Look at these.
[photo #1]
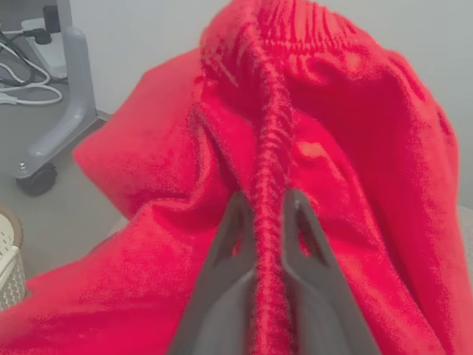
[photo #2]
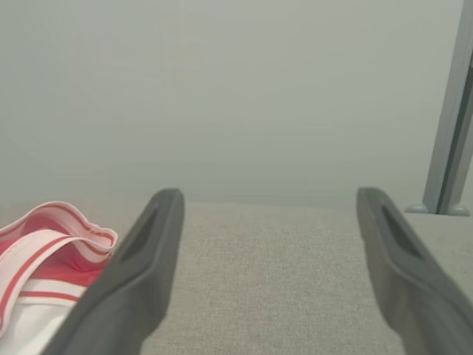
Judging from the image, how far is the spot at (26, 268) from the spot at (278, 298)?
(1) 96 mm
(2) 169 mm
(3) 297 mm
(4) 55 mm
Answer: (2)
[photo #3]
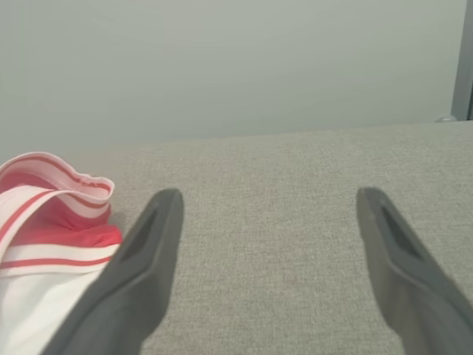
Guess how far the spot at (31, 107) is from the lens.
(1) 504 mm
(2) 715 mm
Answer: (2)
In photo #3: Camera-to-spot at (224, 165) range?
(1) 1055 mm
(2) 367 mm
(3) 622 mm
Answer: (2)
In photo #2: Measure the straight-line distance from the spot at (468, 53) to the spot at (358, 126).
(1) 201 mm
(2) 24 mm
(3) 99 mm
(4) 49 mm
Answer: (1)
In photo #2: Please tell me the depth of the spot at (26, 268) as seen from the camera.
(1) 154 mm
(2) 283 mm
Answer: (2)
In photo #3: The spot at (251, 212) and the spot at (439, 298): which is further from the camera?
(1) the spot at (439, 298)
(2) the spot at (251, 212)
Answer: (2)
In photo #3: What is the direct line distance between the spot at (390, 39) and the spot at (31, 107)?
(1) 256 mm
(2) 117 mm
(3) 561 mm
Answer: (3)
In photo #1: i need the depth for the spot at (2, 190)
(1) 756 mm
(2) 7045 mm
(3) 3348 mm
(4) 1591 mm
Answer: (1)
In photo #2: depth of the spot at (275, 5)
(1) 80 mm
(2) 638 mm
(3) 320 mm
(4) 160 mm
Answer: (2)
